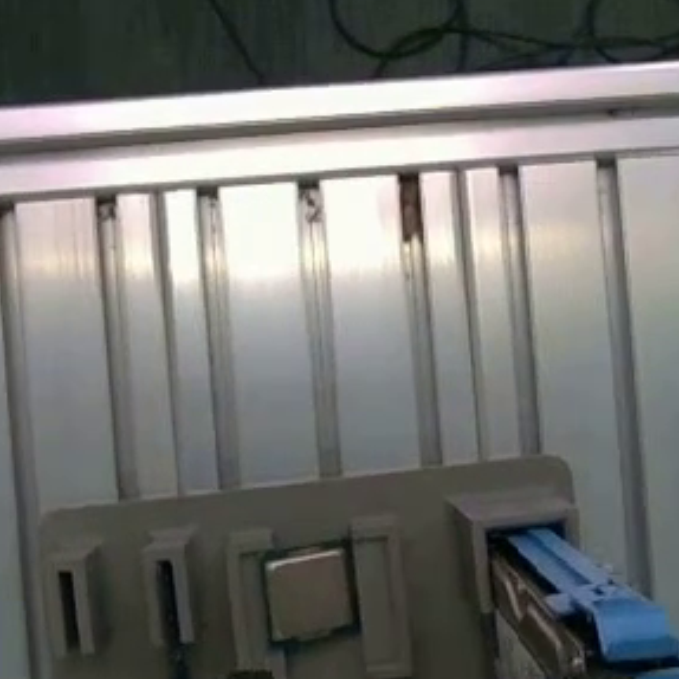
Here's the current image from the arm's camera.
the small square silver chip distance to camera:
13.9in
3D dist the grey holder at pixel column 427, row 505 to the small square silver chip at pixel column 306, row 595:
2.2in
the small square silver chip span across:
1.2in
the grey holder camera depth:
14.3in
